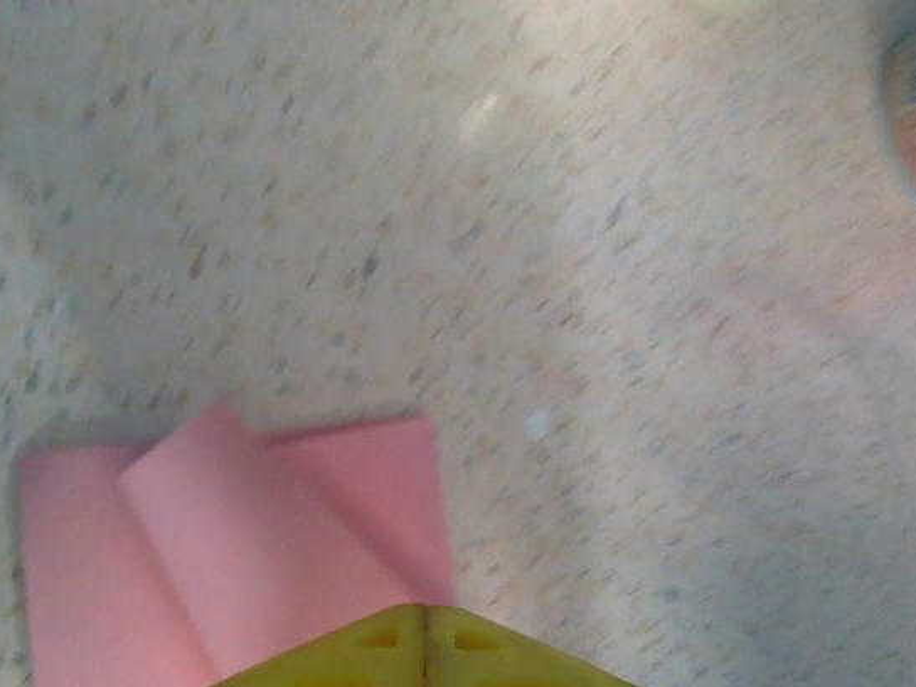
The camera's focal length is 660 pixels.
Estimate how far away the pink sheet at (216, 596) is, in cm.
14.4
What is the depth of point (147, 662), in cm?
13.3
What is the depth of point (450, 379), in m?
0.17
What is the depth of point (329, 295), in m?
0.16
